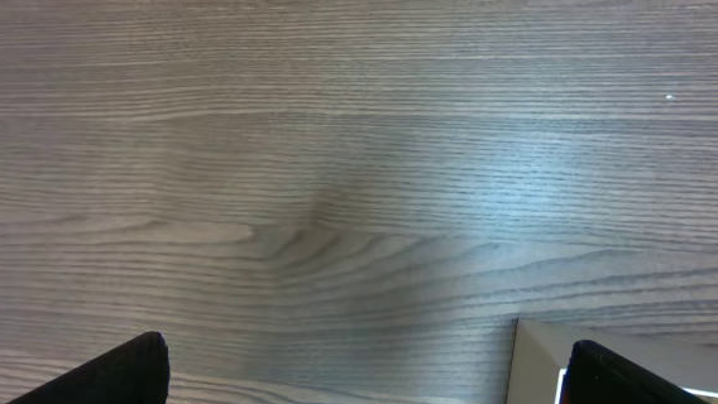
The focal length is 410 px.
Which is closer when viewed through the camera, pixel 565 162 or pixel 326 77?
pixel 565 162

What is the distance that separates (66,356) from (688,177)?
50.3cm

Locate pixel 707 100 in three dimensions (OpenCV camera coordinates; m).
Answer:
(0.242, -0.071, 0.276)

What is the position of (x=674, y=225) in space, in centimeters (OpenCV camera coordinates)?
(22.2, 1.6, 27.9)

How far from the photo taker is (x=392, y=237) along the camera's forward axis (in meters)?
0.308

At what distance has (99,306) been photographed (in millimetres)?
342

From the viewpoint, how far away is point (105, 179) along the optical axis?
0.343 metres

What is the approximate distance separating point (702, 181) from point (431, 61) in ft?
0.682

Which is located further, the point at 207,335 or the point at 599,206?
the point at 207,335

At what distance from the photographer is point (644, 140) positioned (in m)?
0.282

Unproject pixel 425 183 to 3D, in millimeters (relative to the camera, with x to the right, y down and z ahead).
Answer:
(49, -14, 304)

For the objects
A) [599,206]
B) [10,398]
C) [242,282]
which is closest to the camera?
[599,206]

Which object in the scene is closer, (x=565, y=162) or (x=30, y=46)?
(x=565, y=162)

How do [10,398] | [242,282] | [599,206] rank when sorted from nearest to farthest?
[599,206]
[242,282]
[10,398]

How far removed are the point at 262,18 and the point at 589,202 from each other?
0.283m

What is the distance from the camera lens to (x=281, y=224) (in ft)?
1.052

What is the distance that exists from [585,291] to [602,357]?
23.8 centimetres

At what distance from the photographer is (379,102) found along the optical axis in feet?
1.017

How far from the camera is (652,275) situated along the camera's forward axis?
280 mm

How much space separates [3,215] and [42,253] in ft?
0.160

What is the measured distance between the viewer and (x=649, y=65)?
0.925 feet

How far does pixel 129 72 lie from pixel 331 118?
0.174 m

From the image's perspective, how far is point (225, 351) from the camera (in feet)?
1.068
